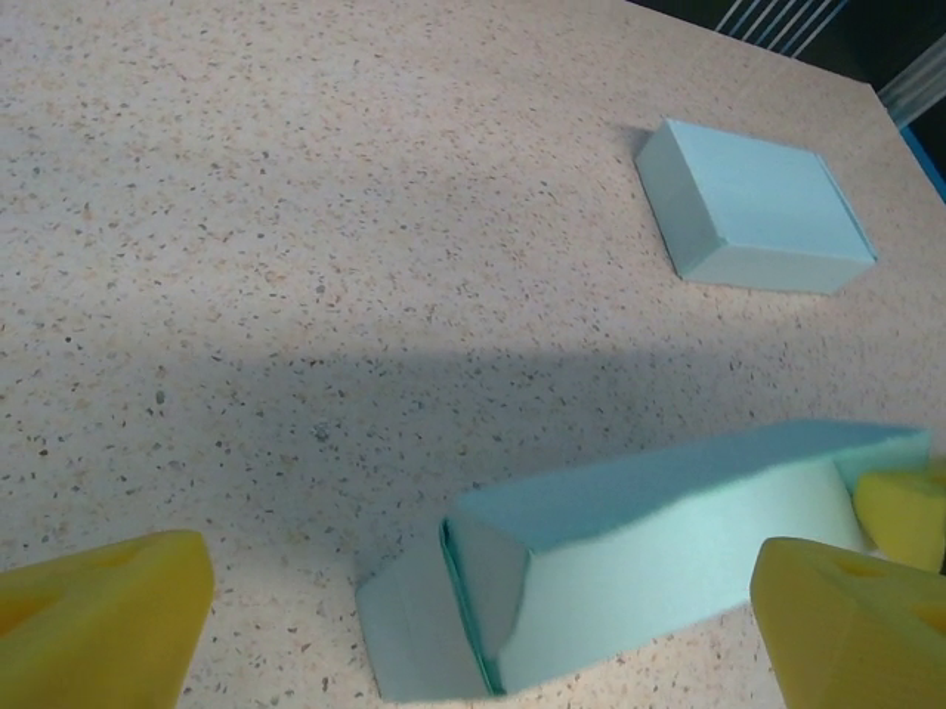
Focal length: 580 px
Query: Give me the longest visible dimension of the light blue box at pixel x=754, y=213. Round it. Say it as you would aloud.
Result: seven inches
Query: How big is the paper box at pixel x=553, y=572 along its longest side? Round it. Say it as you would aloud.
Result: seven inches
Query: Which is closer to the camera if you compare the paper box at pixel x=553, y=572 and the light blue box at pixel x=754, y=213?
Result: the paper box
